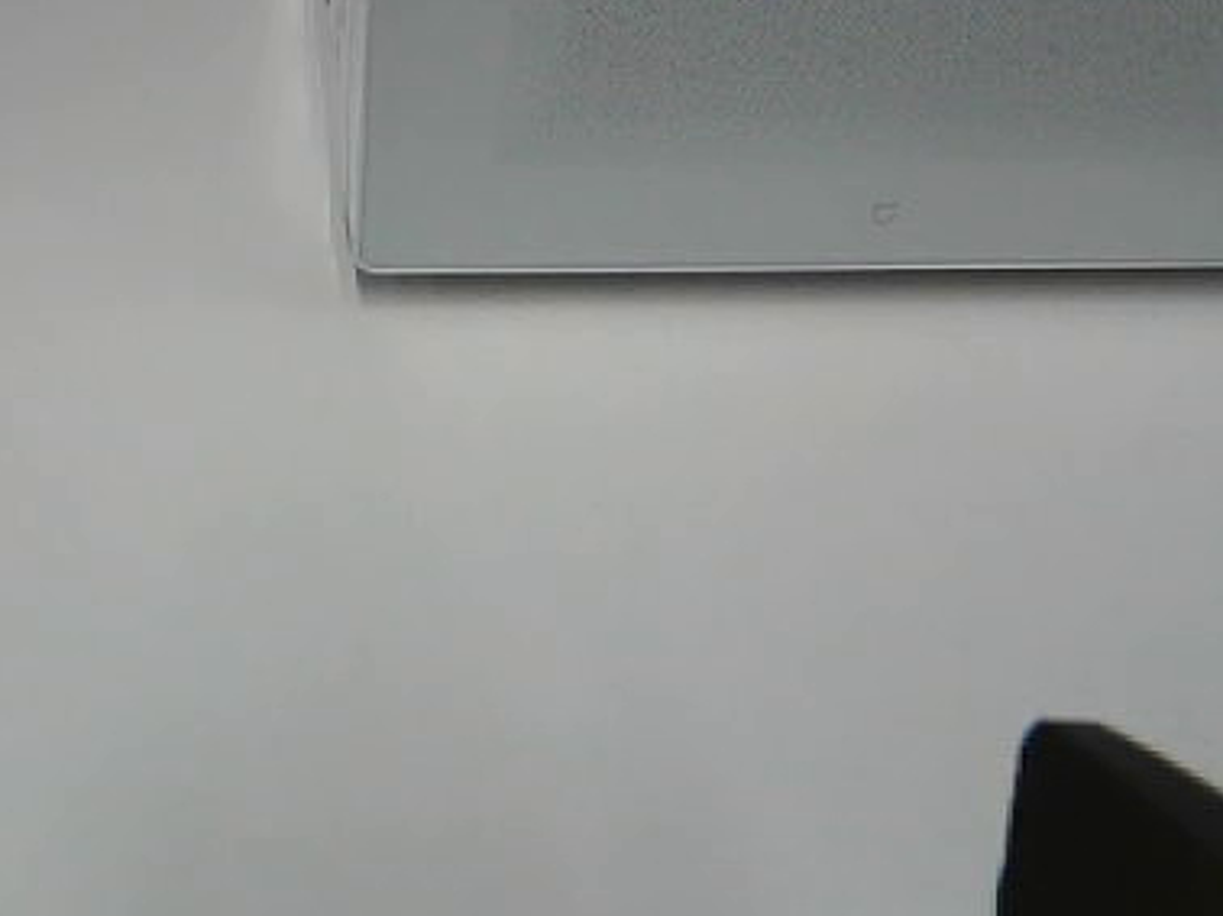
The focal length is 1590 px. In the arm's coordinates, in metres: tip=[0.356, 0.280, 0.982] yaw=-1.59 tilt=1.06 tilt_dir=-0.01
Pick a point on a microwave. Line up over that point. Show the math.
Microwave: at (888, 17)
Going straight down, the gripper lands: below the picture
Error right in the picture: about 0.131 m
Error up in the picture: about 0.304 m
Picture right, in the arm's axes = (cos(yaw), sin(yaw)) = (cos(-1.59), sin(-1.59)) = (-0.019, -1.000)
Picture up, in the arm's axes = (-sin(yaw), cos(yaw)) = (1.000, -0.019)
Move = error right * picture right + error up * picture up = 0.131 * (-0.019, -1.000) + 0.304 * (1.000, -0.019) = (0.302, -0.137) m
New position = tip + move = (0.356, 0.280) + (0.302, -0.137) = (0.658, 0.143) m
Length of the move = sqrt(0.302^2 + (-0.137)^2) = 0.332 m
Lined up to begin with (within 0.02 m)? 0.332 >= 0.02, so no
